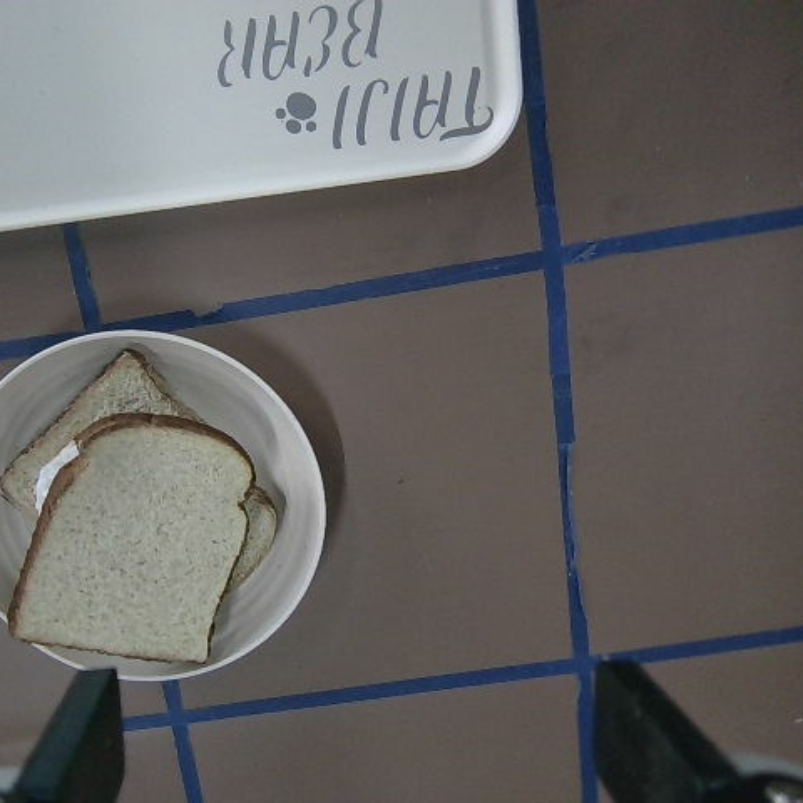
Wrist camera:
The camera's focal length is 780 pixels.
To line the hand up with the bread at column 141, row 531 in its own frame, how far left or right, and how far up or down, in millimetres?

left: 91 millimetres; down: 35 millimetres

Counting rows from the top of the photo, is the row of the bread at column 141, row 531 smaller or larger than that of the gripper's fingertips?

smaller

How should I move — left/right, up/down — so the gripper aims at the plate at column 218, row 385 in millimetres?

left: 53 millimetres; up: 38 millimetres

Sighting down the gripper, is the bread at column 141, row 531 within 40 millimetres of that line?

nope

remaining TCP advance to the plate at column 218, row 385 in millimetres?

260 millimetres

